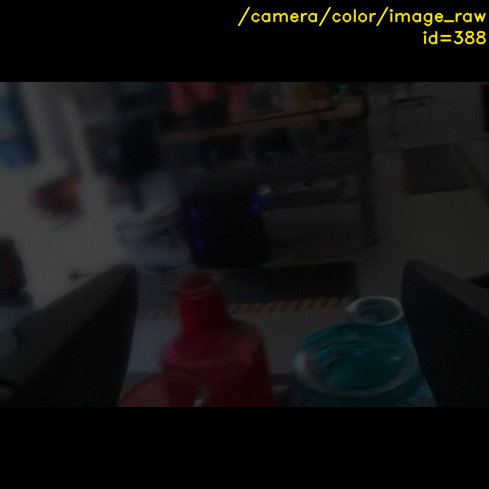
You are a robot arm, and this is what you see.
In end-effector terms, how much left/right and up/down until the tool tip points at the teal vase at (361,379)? Move 0.035 m right and 0.061 m down to align with the teal vase at (361,379).
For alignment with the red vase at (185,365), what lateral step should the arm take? From here, 0.032 m left.
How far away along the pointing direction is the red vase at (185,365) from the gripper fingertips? Roughly 0.107 m.
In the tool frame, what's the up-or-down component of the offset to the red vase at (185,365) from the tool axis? 0.110 m down in the tool frame.
